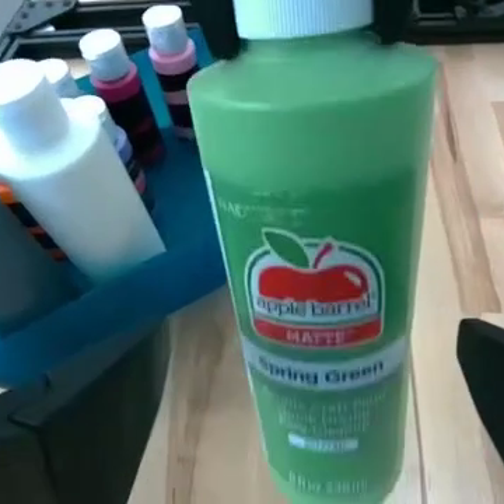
Q1. Needed: the hand-frame displacement taking the fingertips to the green paint bottle at (312, 266).
A1. Move 0.2 centimeters to the left, 2.3 centimeters up and 1.3 centimeters back.

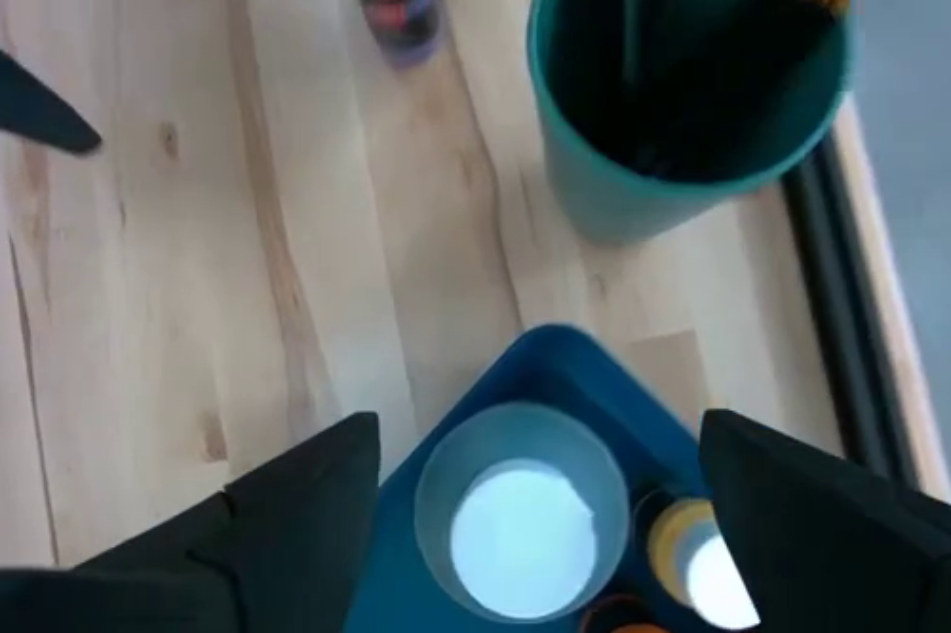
Q2. Needed: the hand-frame displacement taking the fingertips to the grey white-capped bottle at (524, 514).
A2. Move 0.6 centimeters to the left, 1.5 centimeters down and 0.1 centimeters forward.

